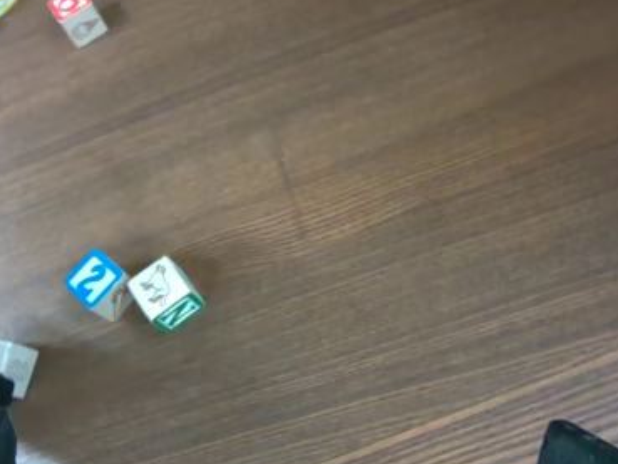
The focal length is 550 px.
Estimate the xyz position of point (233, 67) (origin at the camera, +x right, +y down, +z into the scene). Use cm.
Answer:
(-5.7, -12.4, 41.1)

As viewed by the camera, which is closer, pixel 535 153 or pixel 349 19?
pixel 535 153

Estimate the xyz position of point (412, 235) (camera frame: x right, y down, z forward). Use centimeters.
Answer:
(6.3, 0.2, 33.7)

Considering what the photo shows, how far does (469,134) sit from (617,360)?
0.16m

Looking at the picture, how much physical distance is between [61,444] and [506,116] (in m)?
0.35

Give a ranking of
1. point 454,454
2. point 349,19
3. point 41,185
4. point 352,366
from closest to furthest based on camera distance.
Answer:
point 454,454, point 352,366, point 41,185, point 349,19

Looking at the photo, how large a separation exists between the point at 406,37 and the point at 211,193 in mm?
181

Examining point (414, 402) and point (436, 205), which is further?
point (436, 205)

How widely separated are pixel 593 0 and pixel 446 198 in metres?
0.19

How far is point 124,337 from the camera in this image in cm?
33.4

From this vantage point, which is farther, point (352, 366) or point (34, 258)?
point (34, 258)

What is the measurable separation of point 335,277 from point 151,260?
0.401 feet

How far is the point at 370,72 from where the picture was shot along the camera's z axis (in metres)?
0.39

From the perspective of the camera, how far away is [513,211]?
13.21 inches

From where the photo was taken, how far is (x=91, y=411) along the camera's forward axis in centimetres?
31.7

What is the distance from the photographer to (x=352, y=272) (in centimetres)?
33.3

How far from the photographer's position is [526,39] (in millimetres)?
386

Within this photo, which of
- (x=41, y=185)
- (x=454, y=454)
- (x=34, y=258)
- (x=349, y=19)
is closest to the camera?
(x=454, y=454)

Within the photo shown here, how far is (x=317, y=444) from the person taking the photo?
0.29 m

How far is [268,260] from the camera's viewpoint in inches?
13.50

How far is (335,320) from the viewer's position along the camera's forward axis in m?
0.32

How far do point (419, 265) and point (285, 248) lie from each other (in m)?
0.08

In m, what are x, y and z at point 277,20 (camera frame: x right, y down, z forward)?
(-0.025, -0.164, 0.425)
